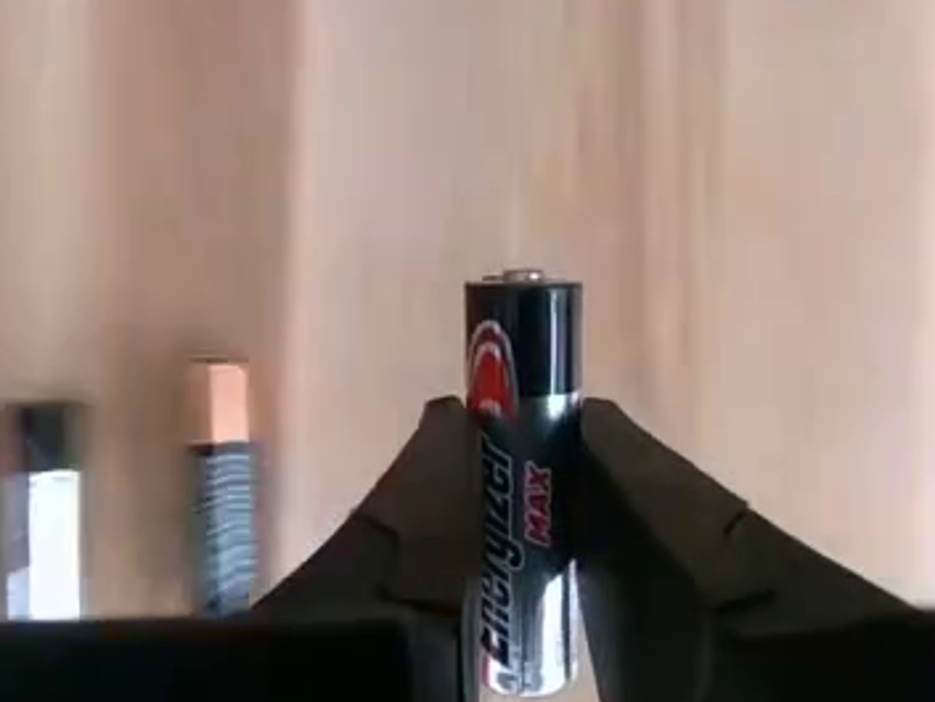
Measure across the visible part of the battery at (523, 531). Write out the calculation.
Actual size ≈ 4.7 cm
Opposite edges: (523, 271), (523, 695)
Apparent size = 695 − 271 = 424 px
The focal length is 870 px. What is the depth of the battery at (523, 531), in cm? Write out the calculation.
Depth = focal length × actual size / apparent size = 870 × 4.7 / 424 = 9.6 cm
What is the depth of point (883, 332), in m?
0.184
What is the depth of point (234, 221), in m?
0.177
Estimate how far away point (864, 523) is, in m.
0.183
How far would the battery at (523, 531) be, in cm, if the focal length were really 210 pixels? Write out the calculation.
Depth = focal length × actual size / apparent size = 210 × 4.7 / 424 = 2.3 cm
